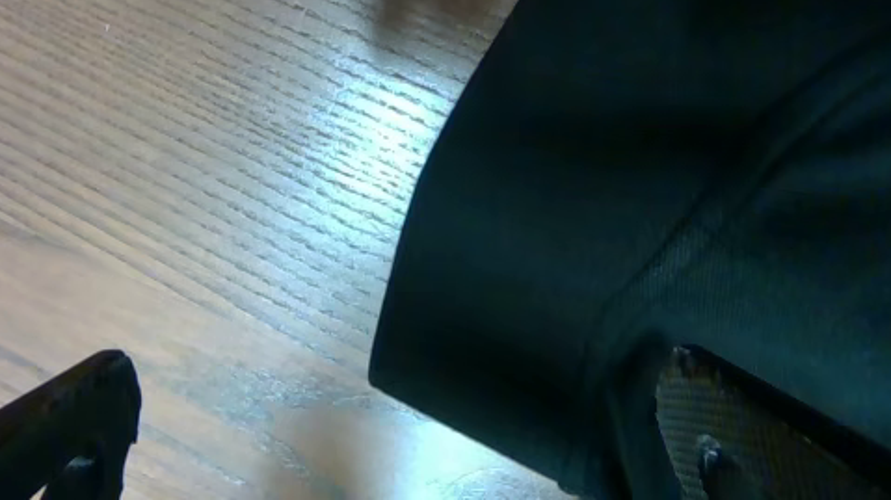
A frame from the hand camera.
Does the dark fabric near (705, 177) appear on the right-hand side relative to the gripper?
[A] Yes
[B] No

[A]

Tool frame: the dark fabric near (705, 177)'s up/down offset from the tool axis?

0.2 in up

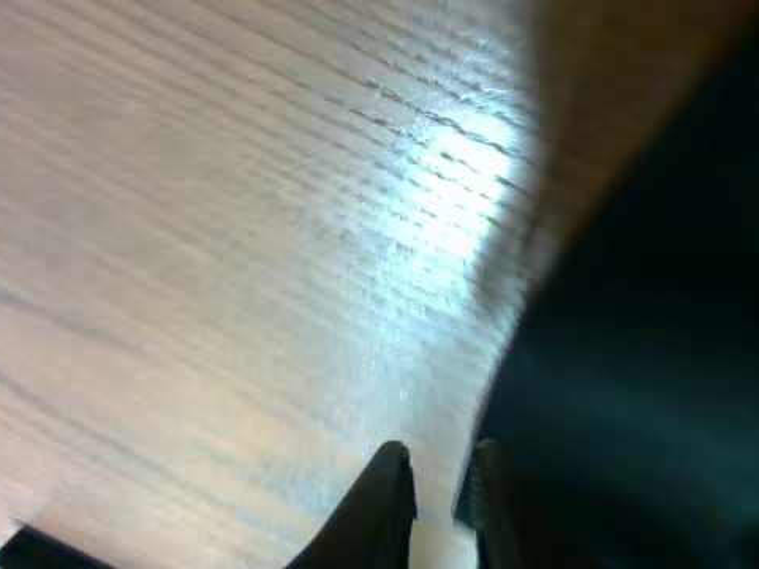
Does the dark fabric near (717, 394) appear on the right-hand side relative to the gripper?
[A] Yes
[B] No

[A]

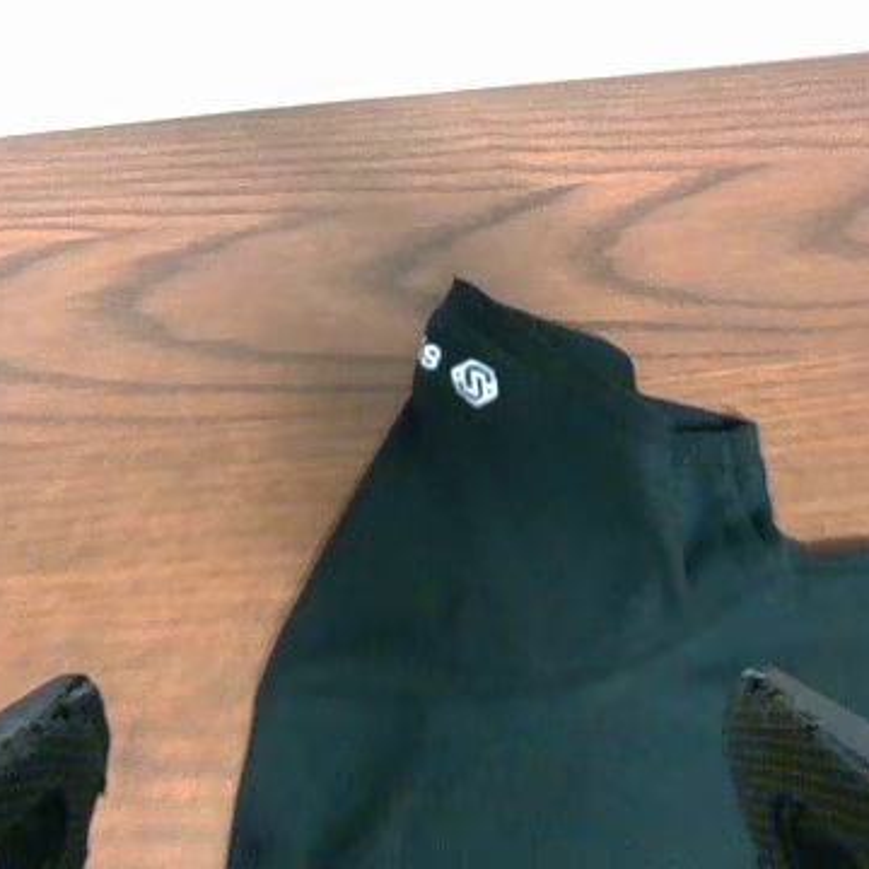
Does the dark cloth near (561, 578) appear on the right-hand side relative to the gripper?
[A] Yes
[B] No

[A]

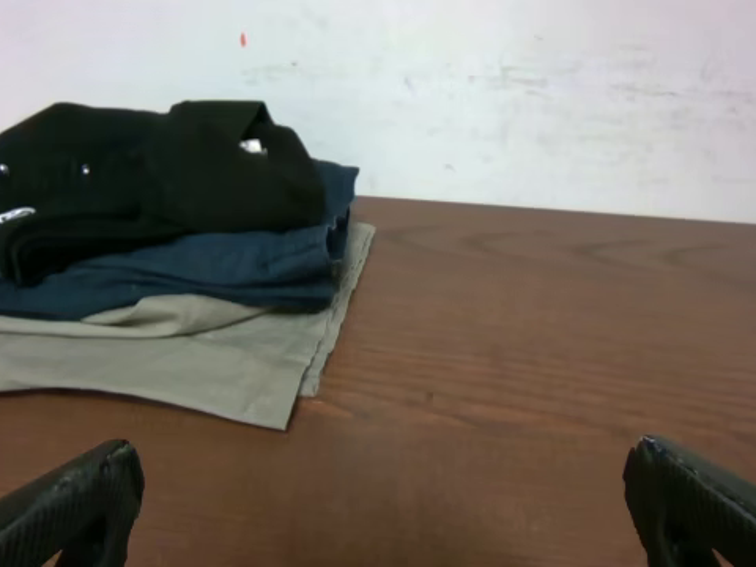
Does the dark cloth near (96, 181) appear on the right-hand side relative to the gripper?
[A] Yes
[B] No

[B]

